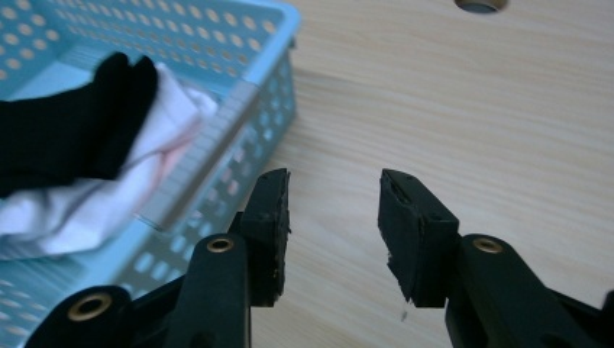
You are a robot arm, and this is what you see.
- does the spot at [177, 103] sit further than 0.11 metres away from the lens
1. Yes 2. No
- 1
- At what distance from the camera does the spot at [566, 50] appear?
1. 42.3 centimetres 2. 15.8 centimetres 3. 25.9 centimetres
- 3
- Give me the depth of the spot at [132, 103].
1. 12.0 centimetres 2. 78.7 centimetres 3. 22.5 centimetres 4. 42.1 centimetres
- 3
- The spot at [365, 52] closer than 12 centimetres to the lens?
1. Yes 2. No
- 2
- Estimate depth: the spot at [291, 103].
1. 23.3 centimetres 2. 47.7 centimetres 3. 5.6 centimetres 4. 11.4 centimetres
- 1
